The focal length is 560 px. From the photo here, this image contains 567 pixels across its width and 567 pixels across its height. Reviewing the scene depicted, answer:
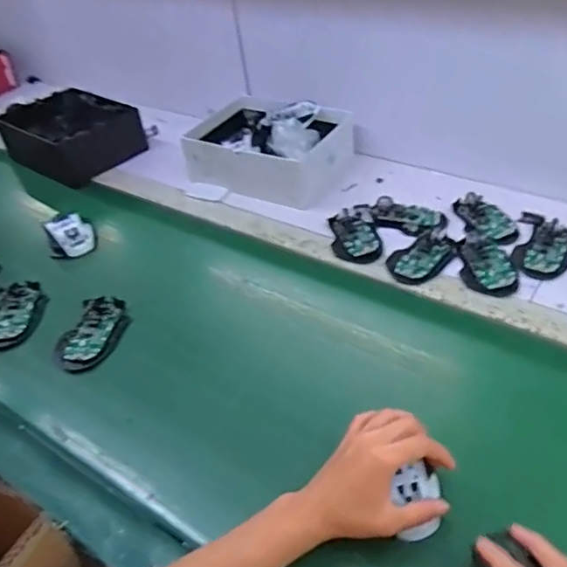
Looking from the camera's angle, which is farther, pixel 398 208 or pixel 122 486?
pixel 398 208

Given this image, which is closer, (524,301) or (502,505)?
(502,505)

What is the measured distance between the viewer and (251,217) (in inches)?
36.04

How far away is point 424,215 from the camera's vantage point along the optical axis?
2.746 ft

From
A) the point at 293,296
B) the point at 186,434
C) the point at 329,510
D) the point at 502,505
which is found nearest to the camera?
the point at 329,510

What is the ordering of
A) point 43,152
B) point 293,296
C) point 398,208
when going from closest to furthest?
point 293,296
point 398,208
point 43,152

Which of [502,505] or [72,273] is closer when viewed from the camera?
[502,505]

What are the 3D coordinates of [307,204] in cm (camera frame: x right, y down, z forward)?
(3.9, -13.0, 91.6)

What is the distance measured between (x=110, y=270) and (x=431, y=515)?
2.010ft

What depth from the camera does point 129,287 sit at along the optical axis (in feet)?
2.93

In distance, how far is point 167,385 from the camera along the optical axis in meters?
0.69

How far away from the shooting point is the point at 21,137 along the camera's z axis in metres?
1.05

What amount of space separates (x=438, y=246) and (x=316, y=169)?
0.25 meters

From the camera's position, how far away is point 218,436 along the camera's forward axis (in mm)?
673

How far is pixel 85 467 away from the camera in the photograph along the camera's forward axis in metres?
0.58

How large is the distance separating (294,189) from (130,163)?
0.37 m

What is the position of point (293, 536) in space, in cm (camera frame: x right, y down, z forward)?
(0.8, 20.5, 45.0)

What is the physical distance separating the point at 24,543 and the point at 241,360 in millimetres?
310

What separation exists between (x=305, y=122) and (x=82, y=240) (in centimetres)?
40.8

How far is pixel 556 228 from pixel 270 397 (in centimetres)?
46.3

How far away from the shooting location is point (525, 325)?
65.6 cm

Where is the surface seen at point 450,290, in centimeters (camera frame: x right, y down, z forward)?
(21.5, 0.9, 70.7)

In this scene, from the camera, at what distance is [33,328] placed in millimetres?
748
